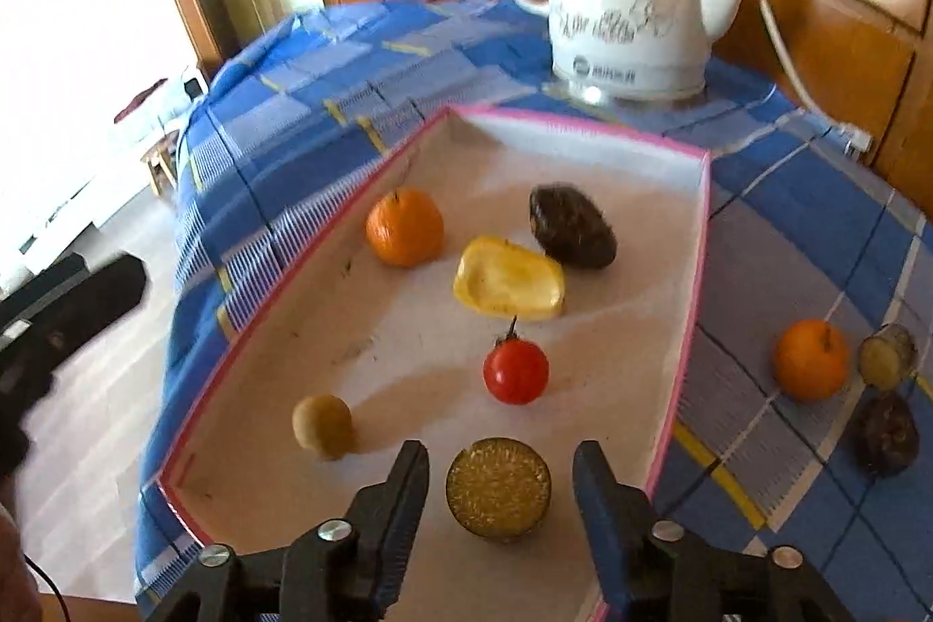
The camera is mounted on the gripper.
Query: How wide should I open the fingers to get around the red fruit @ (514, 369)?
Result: 26 mm
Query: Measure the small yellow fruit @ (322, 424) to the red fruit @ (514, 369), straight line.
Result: 80 mm
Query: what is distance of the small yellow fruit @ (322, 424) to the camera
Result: 154 mm
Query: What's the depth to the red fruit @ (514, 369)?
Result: 160 mm
